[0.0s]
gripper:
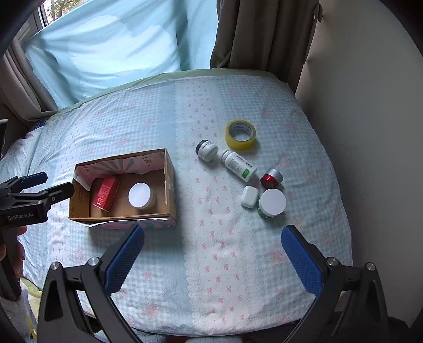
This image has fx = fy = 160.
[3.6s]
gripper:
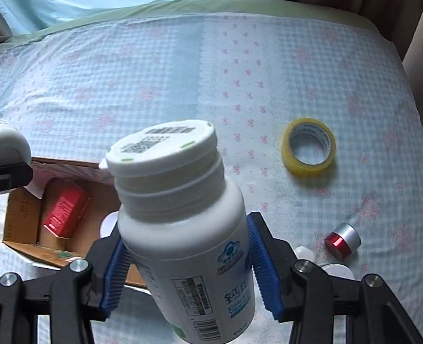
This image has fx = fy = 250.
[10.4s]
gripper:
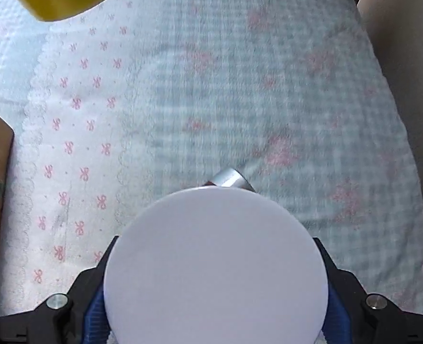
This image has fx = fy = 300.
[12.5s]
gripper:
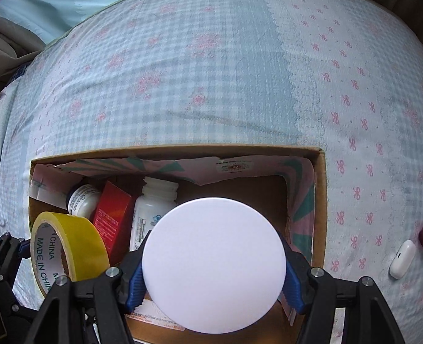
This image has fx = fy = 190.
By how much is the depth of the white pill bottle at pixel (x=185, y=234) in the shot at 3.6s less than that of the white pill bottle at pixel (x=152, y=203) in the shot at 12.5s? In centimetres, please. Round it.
10 cm
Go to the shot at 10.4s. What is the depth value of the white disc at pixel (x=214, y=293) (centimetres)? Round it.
8 cm
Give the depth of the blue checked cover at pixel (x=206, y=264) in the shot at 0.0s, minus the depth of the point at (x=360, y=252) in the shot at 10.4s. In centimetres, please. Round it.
7 cm
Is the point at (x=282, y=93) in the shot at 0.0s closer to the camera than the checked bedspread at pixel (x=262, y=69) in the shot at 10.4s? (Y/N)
N
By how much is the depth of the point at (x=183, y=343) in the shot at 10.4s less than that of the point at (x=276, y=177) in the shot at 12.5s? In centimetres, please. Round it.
12 cm
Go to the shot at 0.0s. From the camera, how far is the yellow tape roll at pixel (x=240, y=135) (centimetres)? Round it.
51 cm
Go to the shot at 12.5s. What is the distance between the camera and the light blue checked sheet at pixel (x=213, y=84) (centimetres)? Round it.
22 cm
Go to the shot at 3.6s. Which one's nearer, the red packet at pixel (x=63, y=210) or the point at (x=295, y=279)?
The point at (x=295, y=279)
